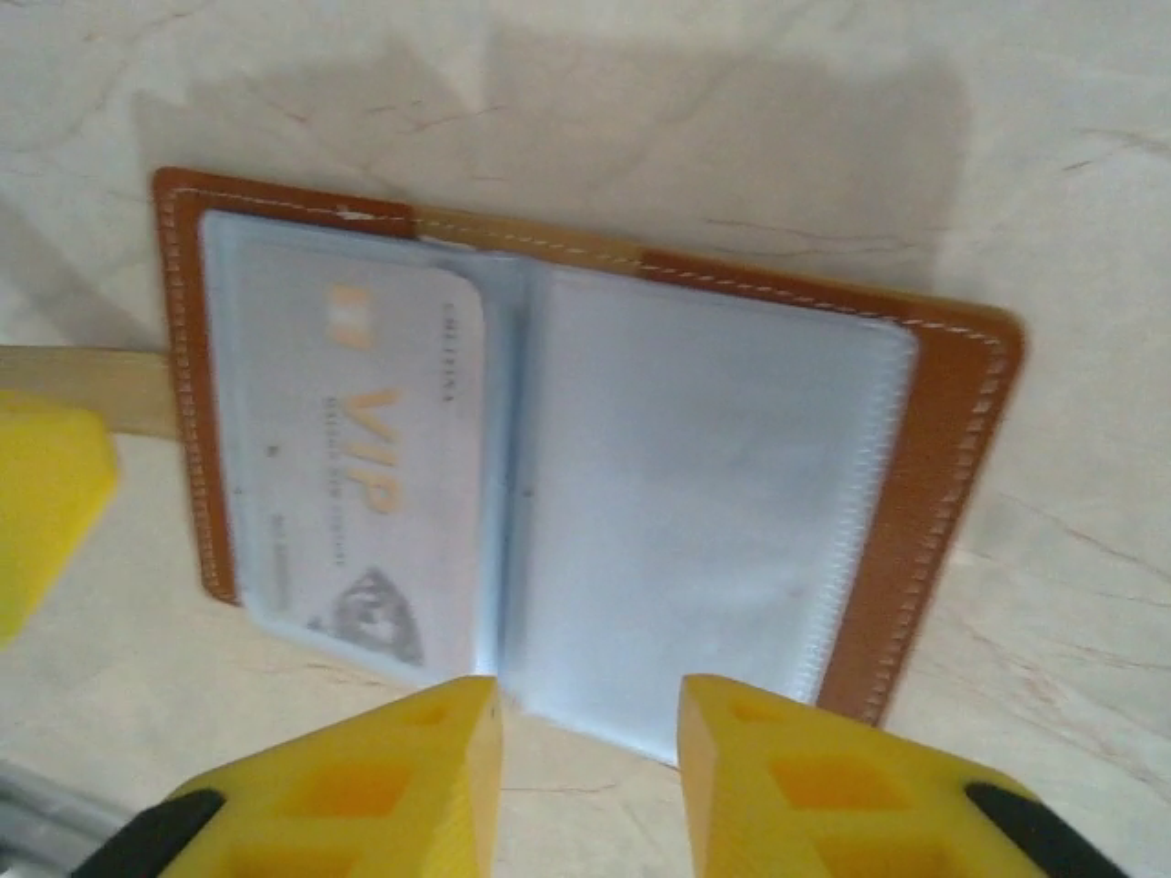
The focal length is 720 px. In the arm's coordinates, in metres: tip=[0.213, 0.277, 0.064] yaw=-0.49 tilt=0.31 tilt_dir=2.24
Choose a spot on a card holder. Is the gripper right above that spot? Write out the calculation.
Card holder: at (681, 480)
Where the gripper would land: (649, 562)
Offset right in the image ≈ 0.006 m
Offset up in the image ≈ 0.017 m
Image right, in the arm's axes = (cos(yaw), sin(yaw)) = (cos(-0.49), sin(-0.49)) = (0.882, -0.471)
Image up, in the arm's axes = (-sin(yaw), cos(yaw)) = (0.471, 0.882)
Move = offset right × image right + offset up × image up = 0.006 × (0.882, -0.471) + 0.017 × (0.471, 0.882) = (0.013, 0.012) m
Goal = tip + move = (0.213, 0.277) + (0.013, 0.012) = (0.226, 0.289) m
Length of the move = √(0.013² + 0.012²) = 0.018 m
Lined up (within 0.02 m)? 0.018 < 0.02, so yes
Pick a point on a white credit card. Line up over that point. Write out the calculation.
White credit card: at (348, 352)
Where the gripper would land: (649, 562)
Offset right in the image ≈ -0.059 m
Offset up in the image ≈ 0.036 m
Image right, in the arm's axes = (cos(yaw), sin(yaw)) = (cos(-0.49), sin(-0.49)) = (0.882, -0.471)
Image up, in the arm's axes = (-sin(yaw), cos(yaw)) = (0.471, 0.882)
Move = offset right × image right + offset up × image up = -0.059 × (0.882, -0.471) + 0.036 × (0.471, 0.882) = (-0.035, 0.060) m
Goal = tip + move = (0.213, 0.277) + (-0.035, 0.060) = (0.178, 0.337) m
Length of the move = √((-0.035)² + 0.060²) = 0.069 m
Lined up to begin with (within 0.02 m)? 0.069 ≥ 0.02, so no
